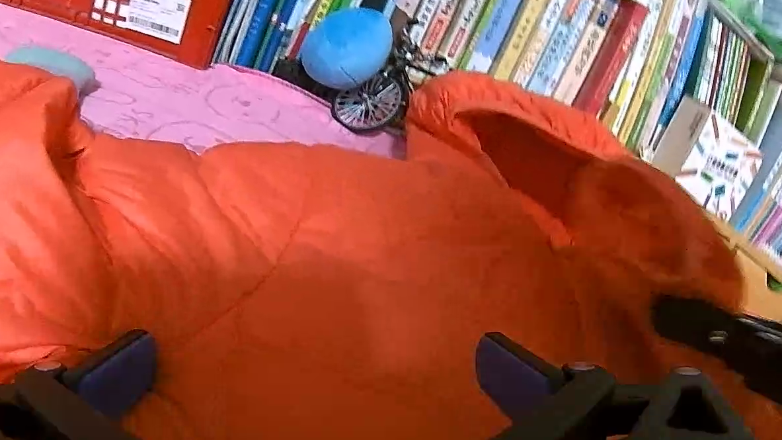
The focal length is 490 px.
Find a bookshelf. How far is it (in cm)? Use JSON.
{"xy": [519, 10], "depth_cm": 42.1}
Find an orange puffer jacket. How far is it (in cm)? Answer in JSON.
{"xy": [321, 254], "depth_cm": 20.1}
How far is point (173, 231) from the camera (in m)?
0.167
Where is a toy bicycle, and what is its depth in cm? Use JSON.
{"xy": [380, 88], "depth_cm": 41.7}
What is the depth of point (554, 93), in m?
0.438
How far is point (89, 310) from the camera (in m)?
0.131
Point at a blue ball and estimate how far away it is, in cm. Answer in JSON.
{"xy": [348, 45], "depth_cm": 37.6}
